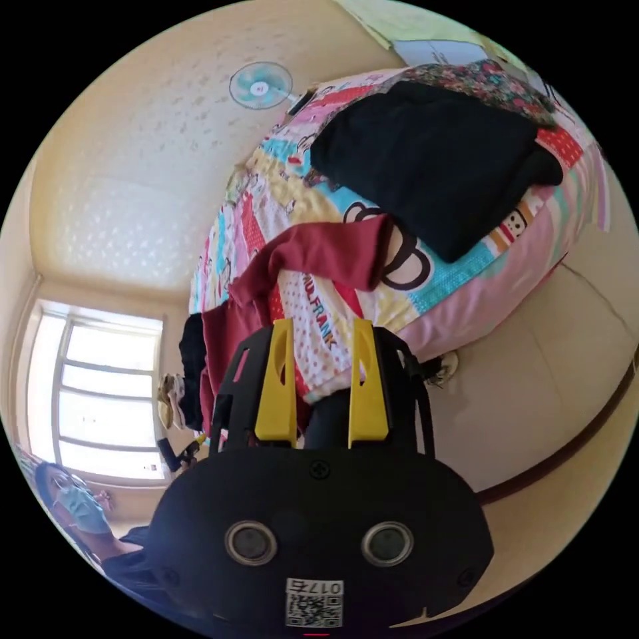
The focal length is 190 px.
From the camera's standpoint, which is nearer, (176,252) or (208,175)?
(208,175)

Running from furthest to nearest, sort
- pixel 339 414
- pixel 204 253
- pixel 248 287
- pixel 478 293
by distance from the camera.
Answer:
1. pixel 204 253
2. pixel 248 287
3. pixel 339 414
4. pixel 478 293

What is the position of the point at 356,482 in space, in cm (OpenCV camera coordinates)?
(1.1, 4.4, 4.1)

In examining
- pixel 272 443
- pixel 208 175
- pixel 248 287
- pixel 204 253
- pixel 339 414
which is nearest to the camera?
pixel 272 443

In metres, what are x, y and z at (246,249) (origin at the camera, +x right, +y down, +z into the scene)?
(-0.277, -0.303, 0.667)

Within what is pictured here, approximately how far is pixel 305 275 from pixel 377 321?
19.5 cm

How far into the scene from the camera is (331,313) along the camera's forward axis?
307 mm

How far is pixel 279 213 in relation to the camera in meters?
0.502

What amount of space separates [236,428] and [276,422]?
1.6 cm

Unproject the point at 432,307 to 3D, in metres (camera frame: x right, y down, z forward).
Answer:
(0.139, -0.023, 0.199)

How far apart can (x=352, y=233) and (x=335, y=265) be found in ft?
0.193

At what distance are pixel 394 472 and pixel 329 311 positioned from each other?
276 millimetres

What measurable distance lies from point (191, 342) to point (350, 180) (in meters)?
1.033

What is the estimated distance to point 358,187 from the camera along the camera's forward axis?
0.865 ft

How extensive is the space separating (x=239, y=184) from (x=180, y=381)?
126.1 cm

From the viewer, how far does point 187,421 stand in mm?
850

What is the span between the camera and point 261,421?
64 millimetres

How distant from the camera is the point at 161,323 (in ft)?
5.766

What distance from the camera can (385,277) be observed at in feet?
0.785

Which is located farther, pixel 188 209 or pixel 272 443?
pixel 188 209

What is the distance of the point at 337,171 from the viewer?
280 mm

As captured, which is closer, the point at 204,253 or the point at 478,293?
the point at 478,293

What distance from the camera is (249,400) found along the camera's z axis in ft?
0.229
